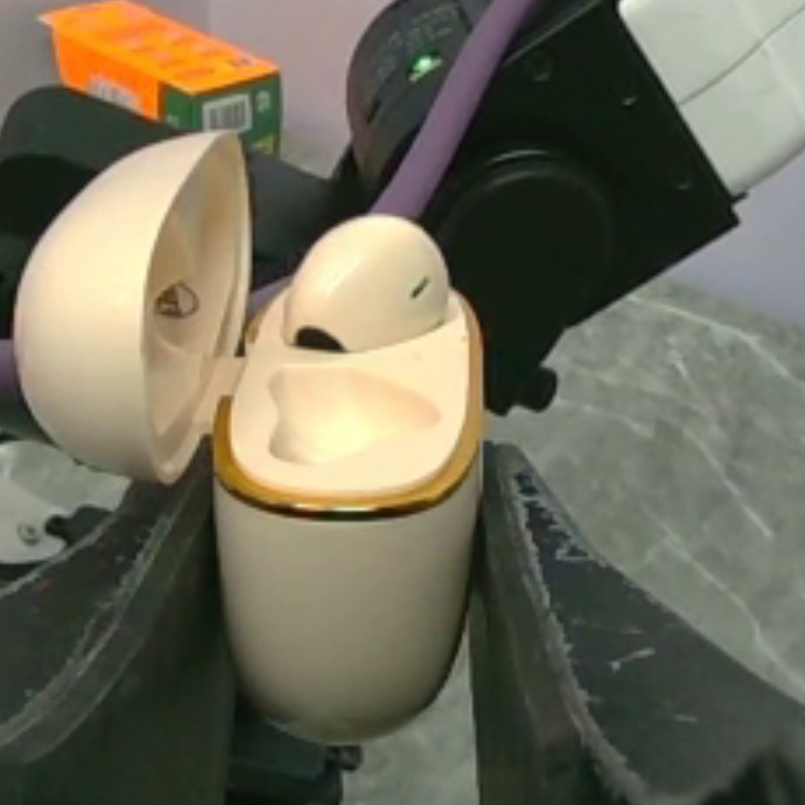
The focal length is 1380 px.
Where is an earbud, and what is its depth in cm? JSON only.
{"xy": [372, 278], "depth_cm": 13.1}
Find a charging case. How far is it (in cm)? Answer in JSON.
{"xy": [341, 453], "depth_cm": 11.7}
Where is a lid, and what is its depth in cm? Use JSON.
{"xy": [131, 288], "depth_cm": 11.0}
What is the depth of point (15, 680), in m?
0.083
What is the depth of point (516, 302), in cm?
25.5
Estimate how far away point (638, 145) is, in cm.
25.7
